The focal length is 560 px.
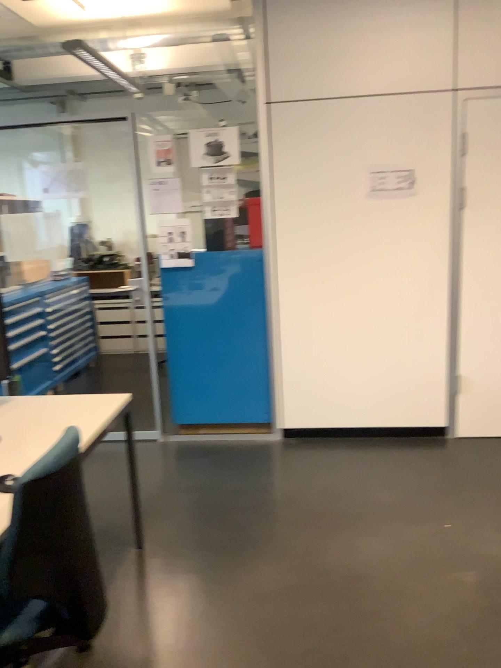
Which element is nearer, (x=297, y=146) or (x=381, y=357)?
(x=297, y=146)

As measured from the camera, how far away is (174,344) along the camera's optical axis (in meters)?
3.65

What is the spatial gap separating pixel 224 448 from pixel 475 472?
1.50m

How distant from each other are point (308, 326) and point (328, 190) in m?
0.84

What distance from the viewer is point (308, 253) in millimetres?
3422

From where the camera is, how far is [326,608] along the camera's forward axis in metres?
2.09

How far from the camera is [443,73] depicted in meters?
3.13

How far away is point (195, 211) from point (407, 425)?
75.8 inches

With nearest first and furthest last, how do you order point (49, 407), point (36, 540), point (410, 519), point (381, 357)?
point (36, 540)
point (49, 407)
point (410, 519)
point (381, 357)

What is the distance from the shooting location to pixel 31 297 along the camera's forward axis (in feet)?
14.9

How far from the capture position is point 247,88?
3812 millimetres

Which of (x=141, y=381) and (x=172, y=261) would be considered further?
(x=141, y=381)

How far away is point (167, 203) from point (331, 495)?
1965 millimetres

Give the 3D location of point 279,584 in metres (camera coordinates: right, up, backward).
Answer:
(0.11, -1.01, -2.23)

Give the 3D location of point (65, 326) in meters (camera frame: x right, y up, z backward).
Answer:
(-1.65, 0.05, -4.94)

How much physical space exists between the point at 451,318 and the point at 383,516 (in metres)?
1.36

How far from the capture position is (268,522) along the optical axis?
268cm

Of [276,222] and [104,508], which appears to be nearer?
[104,508]

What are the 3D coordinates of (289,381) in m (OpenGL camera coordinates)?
(0.25, -0.32, -3.61)

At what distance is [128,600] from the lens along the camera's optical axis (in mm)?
2184

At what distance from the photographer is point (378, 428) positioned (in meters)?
3.66

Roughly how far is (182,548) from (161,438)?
4.33 ft

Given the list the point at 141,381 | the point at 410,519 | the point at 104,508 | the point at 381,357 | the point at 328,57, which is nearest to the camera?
the point at 410,519
